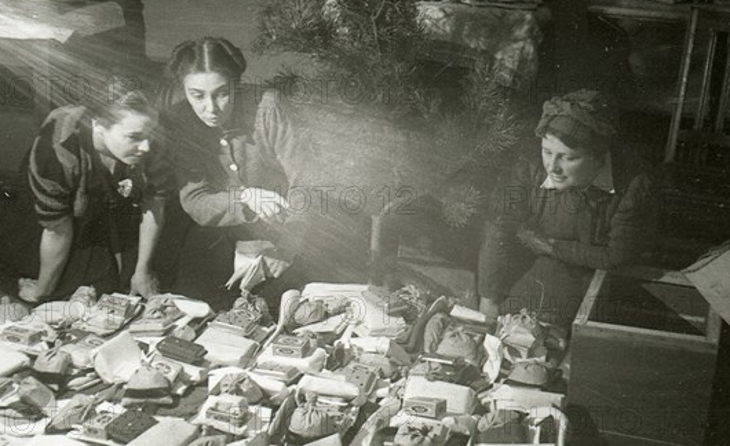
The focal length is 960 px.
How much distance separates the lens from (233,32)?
3.51 metres

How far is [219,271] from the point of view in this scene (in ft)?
11.8

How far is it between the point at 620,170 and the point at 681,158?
551 millimetres

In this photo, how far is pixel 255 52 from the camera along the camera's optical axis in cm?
337

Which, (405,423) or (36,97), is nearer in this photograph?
(405,423)

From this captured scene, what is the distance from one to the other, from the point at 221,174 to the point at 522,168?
1079mm

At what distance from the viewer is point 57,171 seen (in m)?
3.35

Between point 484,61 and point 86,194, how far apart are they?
147cm

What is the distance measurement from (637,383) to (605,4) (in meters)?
1.55

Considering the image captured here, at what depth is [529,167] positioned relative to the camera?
3324mm

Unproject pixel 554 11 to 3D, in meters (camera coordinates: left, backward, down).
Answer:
(-0.75, -3.79, -0.84)

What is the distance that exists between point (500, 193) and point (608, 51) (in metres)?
0.88

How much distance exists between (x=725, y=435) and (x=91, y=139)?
236 centimetres

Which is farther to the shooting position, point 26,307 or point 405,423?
point 26,307

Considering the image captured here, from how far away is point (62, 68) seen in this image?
3404mm

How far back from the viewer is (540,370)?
316 cm

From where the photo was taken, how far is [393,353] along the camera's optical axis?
3260 mm

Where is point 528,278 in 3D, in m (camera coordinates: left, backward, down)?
(-0.60, -3.50, 0.20)

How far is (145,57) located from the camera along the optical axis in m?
3.57

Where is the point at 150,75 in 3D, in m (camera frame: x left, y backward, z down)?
(0.79, -3.51, -0.54)
